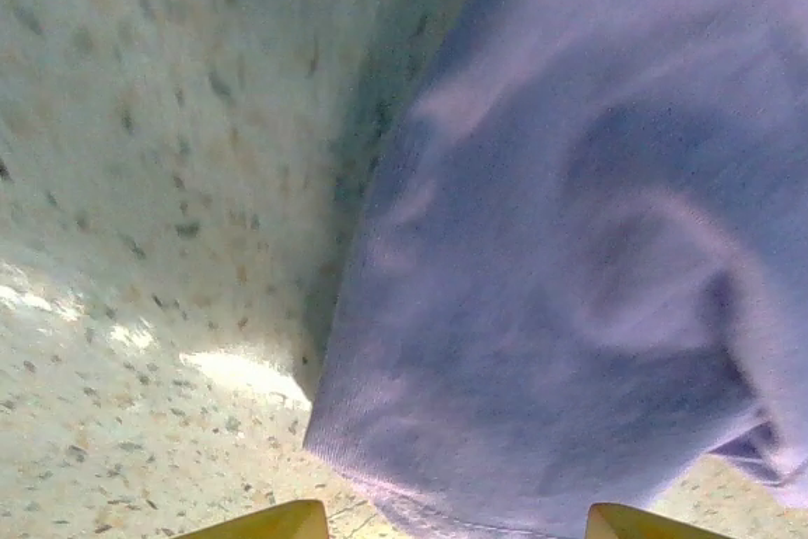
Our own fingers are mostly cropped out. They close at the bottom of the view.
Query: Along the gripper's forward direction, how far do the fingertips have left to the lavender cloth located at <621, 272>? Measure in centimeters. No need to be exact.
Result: Roughly 4 cm
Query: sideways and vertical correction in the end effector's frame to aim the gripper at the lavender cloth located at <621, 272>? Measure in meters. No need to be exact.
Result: 0.03 m to the right and 0.03 m up
